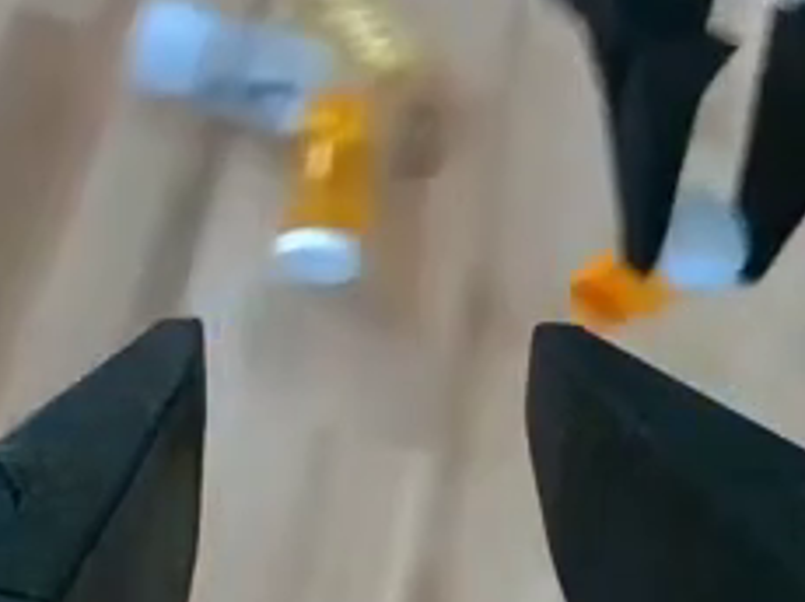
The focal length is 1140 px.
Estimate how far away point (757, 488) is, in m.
0.07
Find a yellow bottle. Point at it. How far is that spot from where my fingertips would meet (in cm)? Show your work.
Where the fingertips would meet: at (388, 379), depth ≈ 11.0 cm
Yellow bottle: at (334, 176), depth ≈ 37.6 cm
Forward = object depth - fingertip depth = 37.6 - 11.0 = 26.6 cm
Right of the fingertips ≈ 0.7 cm
Down from the fingertips ≈ -2.0 cm
Straight-line distance = sqrt(forward^2 + right^2 + down^2) = sqrt(26.6^2 + 0.7^2 + (-2.0)^2) = 26.7 cm
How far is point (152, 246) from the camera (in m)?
0.37
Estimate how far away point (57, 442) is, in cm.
7.8
